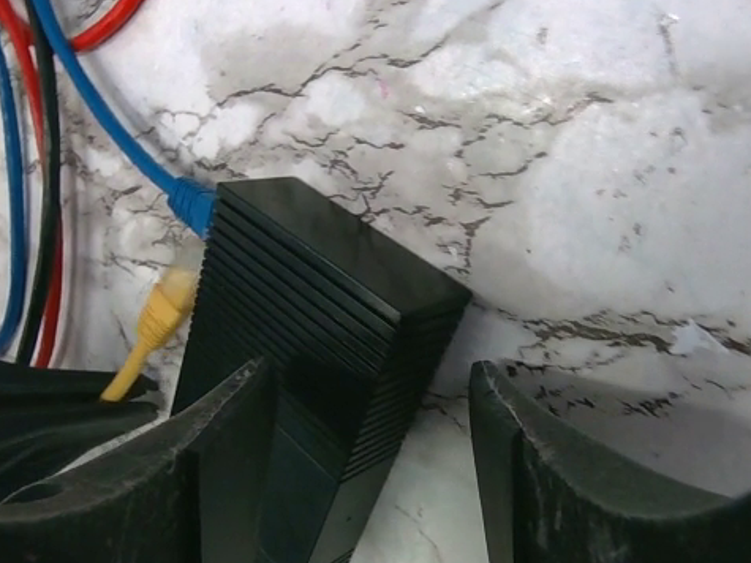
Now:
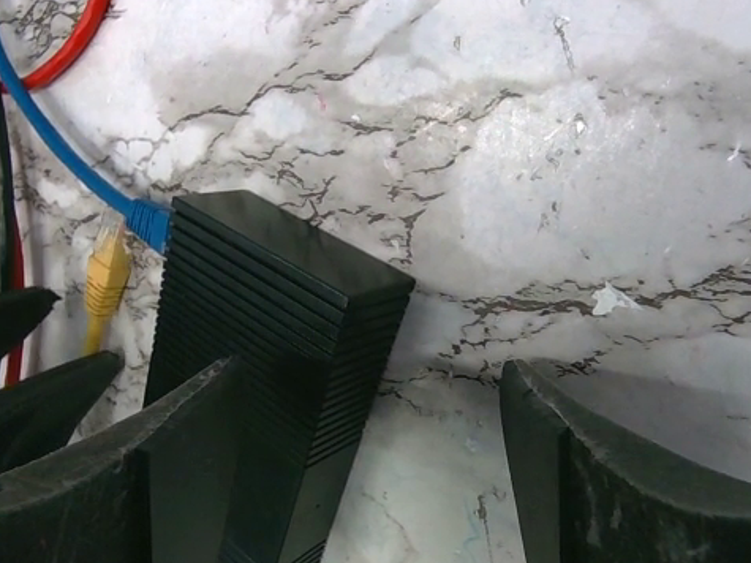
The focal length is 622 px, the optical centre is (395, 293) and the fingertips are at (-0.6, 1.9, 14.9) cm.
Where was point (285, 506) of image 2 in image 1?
[315, 519]
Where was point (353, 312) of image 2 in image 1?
[404, 325]
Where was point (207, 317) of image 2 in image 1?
[247, 313]
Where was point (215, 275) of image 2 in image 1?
[257, 271]
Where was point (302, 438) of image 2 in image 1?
[339, 452]
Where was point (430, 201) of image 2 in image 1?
[496, 209]
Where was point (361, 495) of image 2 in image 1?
[394, 509]
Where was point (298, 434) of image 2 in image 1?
[334, 446]
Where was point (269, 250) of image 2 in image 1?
[315, 249]
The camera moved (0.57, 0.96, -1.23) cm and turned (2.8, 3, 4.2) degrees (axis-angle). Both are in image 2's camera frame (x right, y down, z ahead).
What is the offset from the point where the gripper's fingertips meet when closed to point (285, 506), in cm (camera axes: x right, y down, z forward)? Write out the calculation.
Match in image 1: (315, 519)
Lens distortion: small
Without the rotation = (315, 519) rotated by (-2.8, -3, -4.2) degrees = (298, 563)
Disparity in y = 563 - 506 = 57 px
Pixels from centre = 563 - 293 = 270 px
Depth = (focal length · move down - pixels from centre · move ahead) / disparity = (622 · 0.96 - 270 · (-1.23)) / 57 = (597.12 - (-332.1)) / 57 = 929.22 / 57 = 16.3 cm
Right of the camera = (x - centre x) · depth / focal length = (285 - 395) · 16.3 / 622 = -2.9 cm
Down from the camera = (y - centre y) · depth / focal length = (506 - 293) · 16.3 / 622 = 5.6 cm
Offset = (right, down, depth) - fingertips = (-2.9, 5.6, 16.3) - (-0.6, 1.9, 14.9) = (-2.3, 3.7, 1.4) cm
Between the fingers? no
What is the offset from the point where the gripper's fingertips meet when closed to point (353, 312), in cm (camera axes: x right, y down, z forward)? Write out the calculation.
Match in image 1: (404, 325)
Lens distortion: small
Without the rotation = (404, 325) rotated by (-2.8, -3, -4.2) degrees = (375, 356)
Disparity in y = 356 - 312 = 44 px
Pixels from centre = 356 - 293 = 63 px
Depth = (focal length · move down - pixels from centre · move ahead) / disparity = (622 · 0.96 - 63 · (-1.23)) / 44 = (597.12 - (-77.49)) / 44 = 674.61 / 44 = 15.3 cm
Right of the camera = (x - centre x) · depth / focal length = (353 - 395) · 15.3 / 622 = -1.0 cm
Down from the camera = (y - centre y) · depth / focal length = (312 - 293) · 15.3 / 622 = 0.5 cm
Offset = (right, down, depth) - fingertips = (-1.0, 0.5, 15.3) - (-0.6, 1.9, 14.9) = (-0.4, -1.4, 0.4) cm
Between the fingers? maybe
